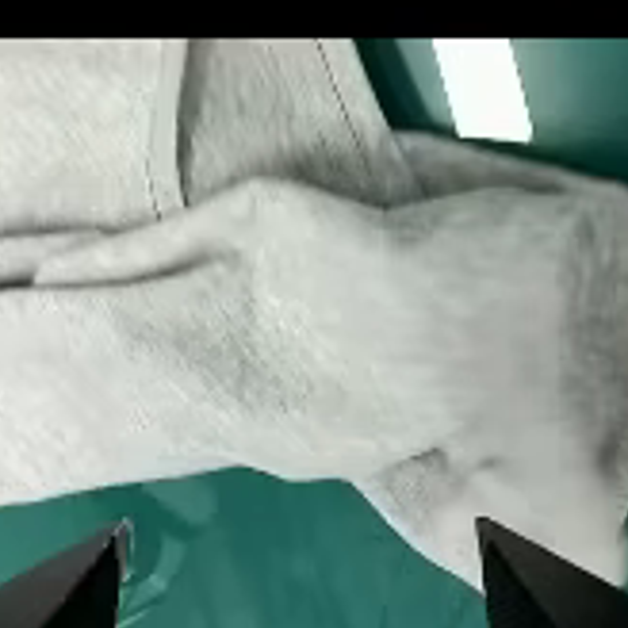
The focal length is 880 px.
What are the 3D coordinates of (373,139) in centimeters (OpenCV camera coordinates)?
(1.7, -4.9, 25.9)

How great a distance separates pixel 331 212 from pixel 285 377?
2.19 inches

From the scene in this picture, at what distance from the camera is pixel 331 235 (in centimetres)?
25.0

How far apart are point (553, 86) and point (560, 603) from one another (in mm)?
162

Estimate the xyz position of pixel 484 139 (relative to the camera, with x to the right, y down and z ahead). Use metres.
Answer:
(0.048, -0.049, 0.259)

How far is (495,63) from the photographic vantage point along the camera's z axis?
25.2 cm

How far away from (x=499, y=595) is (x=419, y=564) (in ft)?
0.56

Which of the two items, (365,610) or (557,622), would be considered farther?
(365,610)

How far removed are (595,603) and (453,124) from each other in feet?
0.55

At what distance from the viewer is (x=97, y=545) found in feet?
0.48

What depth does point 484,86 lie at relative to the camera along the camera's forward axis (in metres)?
0.26

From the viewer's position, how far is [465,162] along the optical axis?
252 millimetres

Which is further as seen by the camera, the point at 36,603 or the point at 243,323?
the point at 243,323

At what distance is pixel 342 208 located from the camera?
9.87 inches

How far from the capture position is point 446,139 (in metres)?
0.26

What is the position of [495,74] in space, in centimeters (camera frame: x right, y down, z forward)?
(4.9, -6.5, 25.3)

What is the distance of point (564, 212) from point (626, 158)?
27mm

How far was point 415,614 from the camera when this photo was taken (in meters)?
0.32

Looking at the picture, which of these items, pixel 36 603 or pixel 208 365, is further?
pixel 208 365

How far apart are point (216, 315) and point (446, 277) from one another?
7.5cm

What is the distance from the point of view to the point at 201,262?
27.6 cm
